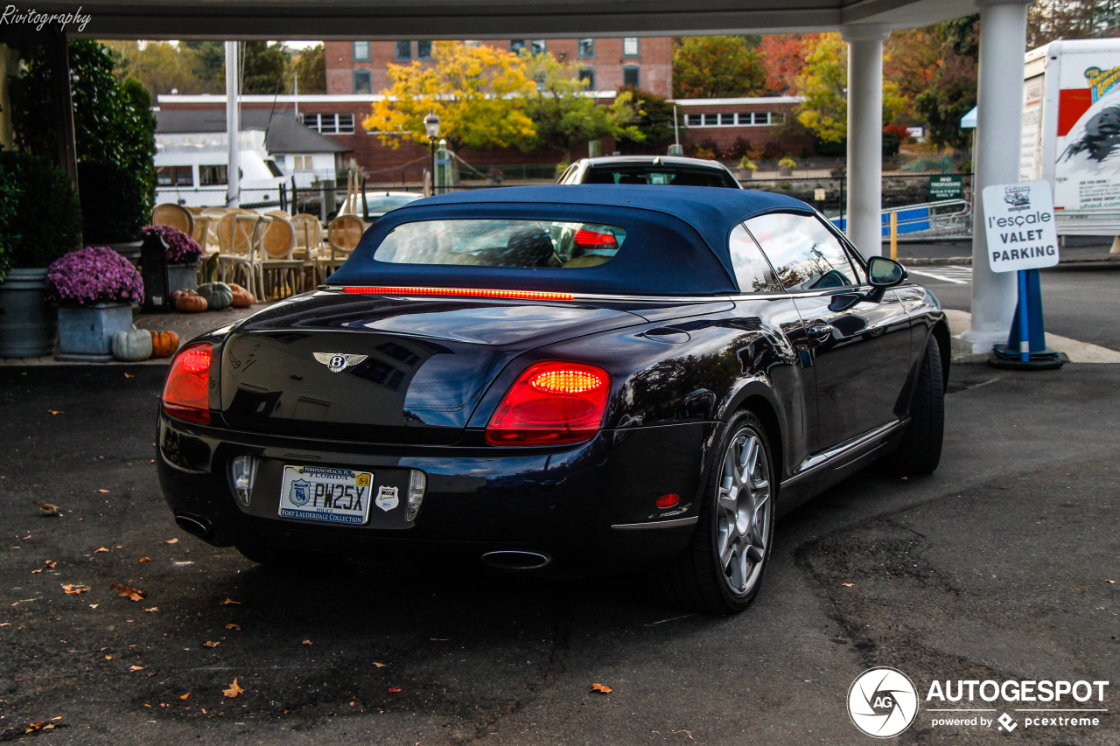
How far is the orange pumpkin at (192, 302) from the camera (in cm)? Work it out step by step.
Opposite edges: (173, 301), (207, 301)
Physical size ≈ 38.9 cm
Size in the image = 207 - 173 = 34 px
Focal length ≈ 1130 px
Depth = focal length × physical size / size in the image = 1130 × 38.9 / 34 = 1292.9 cm
